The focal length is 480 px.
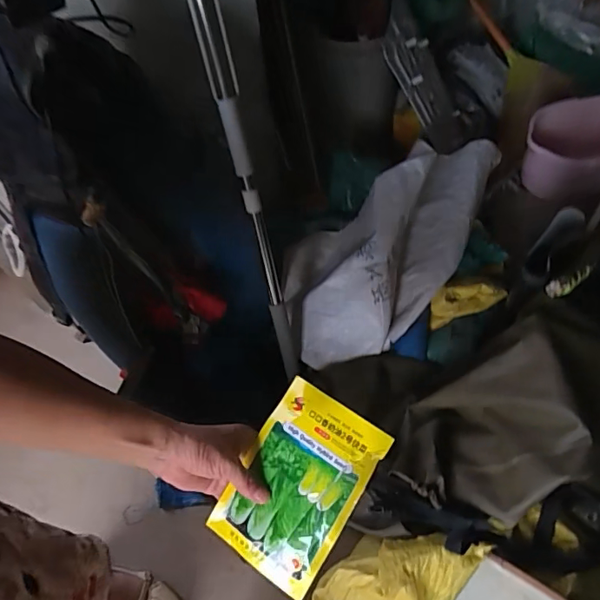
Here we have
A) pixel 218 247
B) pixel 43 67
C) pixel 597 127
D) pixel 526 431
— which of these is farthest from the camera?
pixel 597 127

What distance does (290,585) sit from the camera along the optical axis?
1.544 feet

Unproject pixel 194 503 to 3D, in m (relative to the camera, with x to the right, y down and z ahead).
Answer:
(-0.218, 0.427, 1.009)

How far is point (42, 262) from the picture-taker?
2.635 ft

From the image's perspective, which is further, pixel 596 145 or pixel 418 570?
pixel 596 145

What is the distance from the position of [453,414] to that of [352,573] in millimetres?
328

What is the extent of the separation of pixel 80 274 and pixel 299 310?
447mm

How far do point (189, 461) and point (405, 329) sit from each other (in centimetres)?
65.1

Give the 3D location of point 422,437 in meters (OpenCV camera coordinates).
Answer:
(0.219, 0.246, 0.836)

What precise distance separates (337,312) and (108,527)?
0.632 m

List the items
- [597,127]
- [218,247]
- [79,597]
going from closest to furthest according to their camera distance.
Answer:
[79,597], [218,247], [597,127]

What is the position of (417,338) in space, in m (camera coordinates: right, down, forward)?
(0.255, 0.084, 1.026)

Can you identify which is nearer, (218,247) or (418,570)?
(418,570)

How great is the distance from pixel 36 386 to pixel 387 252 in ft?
2.405

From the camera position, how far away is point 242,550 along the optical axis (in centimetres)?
49.7

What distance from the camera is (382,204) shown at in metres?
1.099

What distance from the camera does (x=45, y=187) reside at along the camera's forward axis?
0.701 m

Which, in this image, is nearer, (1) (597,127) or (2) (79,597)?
(2) (79,597)

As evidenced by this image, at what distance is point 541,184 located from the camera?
52.19 inches

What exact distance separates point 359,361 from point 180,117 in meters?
0.569

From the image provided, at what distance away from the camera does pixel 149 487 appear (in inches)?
41.05

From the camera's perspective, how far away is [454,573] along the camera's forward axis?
73.4cm

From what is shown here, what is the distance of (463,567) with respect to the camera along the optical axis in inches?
29.05
